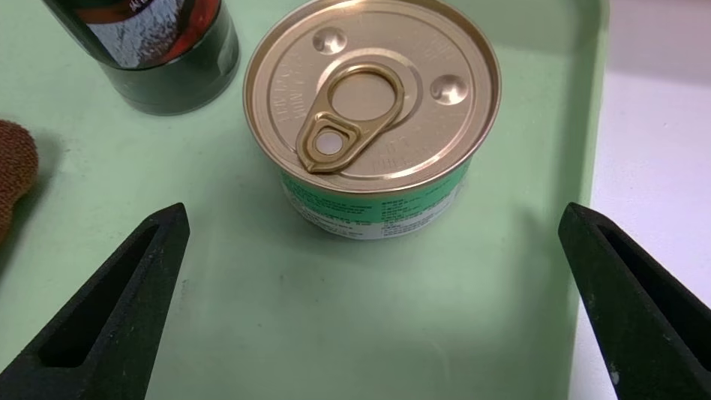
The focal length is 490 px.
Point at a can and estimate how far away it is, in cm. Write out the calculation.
Position in the image: (371, 88)
Endpoints: (255, 51), (470, 159)
Span in the image = √((470 - 255)² + (159 - 51)²) = 241 px
Actual span ≈ 6.5 cm
Distance = focal length × actual span / span in the image = 490 × 6.5 / 241 = 13.2 cm
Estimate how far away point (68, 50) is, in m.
0.190
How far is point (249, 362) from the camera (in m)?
0.139
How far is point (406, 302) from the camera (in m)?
0.142
